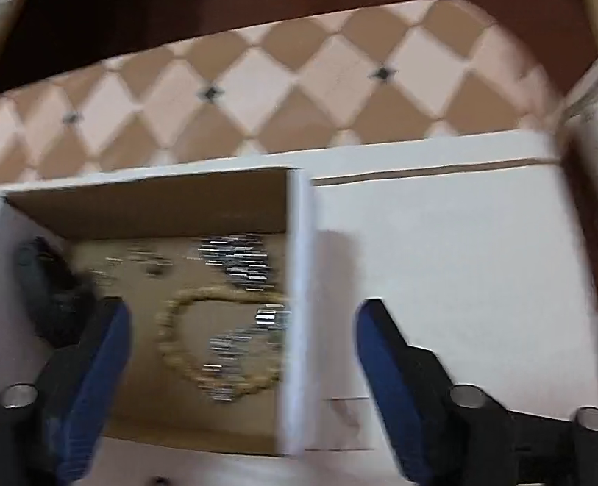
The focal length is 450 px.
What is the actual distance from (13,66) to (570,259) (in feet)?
4.457

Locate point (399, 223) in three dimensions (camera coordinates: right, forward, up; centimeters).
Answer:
(5.7, 25.3, 1.0)

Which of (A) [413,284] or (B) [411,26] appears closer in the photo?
(A) [413,284]

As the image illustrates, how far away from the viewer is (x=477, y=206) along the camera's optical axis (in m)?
0.249

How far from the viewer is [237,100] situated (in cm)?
30.0

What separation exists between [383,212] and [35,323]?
0.206 metres

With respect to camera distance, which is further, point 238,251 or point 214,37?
point 214,37

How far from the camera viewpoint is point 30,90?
34.7 cm

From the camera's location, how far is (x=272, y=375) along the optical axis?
0.763 ft

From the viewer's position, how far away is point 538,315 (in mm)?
224

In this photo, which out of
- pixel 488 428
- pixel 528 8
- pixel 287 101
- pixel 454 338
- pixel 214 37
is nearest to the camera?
pixel 488 428

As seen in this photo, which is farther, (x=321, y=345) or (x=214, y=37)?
(x=214, y=37)

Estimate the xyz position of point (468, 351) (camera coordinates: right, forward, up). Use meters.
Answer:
(0.090, 0.225, -0.058)

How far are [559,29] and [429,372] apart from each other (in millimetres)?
1034

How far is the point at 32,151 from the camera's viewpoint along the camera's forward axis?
12.60 inches

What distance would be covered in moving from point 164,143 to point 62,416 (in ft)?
0.842

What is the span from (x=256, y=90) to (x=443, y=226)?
0.155m

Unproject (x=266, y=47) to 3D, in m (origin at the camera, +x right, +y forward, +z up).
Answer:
(-0.022, 0.312, 0.143)

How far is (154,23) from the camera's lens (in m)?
0.987

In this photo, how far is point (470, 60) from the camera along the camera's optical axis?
0.923 feet

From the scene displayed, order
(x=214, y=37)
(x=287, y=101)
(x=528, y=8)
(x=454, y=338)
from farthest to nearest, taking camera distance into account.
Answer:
(x=528, y=8) > (x=214, y=37) > (x=287, y=101) > (x=454, y=338)

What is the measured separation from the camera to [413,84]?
11.09 inches

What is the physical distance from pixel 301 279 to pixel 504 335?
0.125 metres
